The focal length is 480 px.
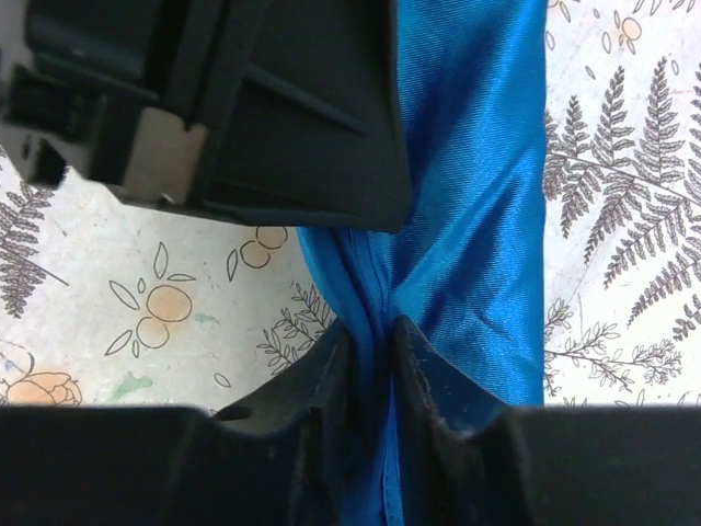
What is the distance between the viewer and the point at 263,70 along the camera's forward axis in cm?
7.8

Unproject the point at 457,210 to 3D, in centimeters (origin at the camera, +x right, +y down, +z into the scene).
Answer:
(3.3, -1.6, 14.3)

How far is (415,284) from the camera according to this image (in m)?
0.146

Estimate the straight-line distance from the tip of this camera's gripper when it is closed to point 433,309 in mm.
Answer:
20

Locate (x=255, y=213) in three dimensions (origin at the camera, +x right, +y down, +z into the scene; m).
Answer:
(-0.017, -0.009, 0.085)

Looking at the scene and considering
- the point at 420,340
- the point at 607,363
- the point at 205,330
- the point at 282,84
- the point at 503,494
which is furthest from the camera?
the point at 607,363

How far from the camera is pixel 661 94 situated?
0.163m

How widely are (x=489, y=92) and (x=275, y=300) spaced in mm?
90

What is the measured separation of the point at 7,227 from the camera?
0.135 metres

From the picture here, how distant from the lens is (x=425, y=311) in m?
0.149

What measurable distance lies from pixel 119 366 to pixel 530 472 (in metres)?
0.139

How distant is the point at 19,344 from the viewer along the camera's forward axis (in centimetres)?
13.8

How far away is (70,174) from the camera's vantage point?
0.136m

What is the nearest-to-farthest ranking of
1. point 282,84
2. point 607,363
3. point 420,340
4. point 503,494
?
1. point 503,494
2. point 282,84
3. point 420,340
4. point 607,363

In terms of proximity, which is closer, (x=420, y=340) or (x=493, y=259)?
(x=420, y=340)

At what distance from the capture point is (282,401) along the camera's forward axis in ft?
0.268

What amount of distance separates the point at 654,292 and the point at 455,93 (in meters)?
0.106

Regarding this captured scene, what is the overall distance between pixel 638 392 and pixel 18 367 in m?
0.208

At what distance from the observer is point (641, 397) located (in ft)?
0.568

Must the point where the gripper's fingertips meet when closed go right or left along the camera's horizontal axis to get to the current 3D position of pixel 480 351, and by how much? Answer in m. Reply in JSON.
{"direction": "right", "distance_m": 0.034}

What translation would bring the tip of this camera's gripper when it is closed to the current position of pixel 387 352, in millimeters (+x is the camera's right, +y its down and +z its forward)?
(4, 6, -12)

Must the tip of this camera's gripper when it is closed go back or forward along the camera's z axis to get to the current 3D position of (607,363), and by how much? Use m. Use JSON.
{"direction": "forward", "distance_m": 0.020}

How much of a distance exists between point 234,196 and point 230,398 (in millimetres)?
86

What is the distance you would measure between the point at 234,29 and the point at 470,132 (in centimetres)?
9.2

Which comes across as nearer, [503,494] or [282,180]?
[503,494]

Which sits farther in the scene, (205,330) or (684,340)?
(684,340)

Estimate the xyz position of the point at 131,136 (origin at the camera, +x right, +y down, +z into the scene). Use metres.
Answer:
(-0.022, -0.013, 0.049)
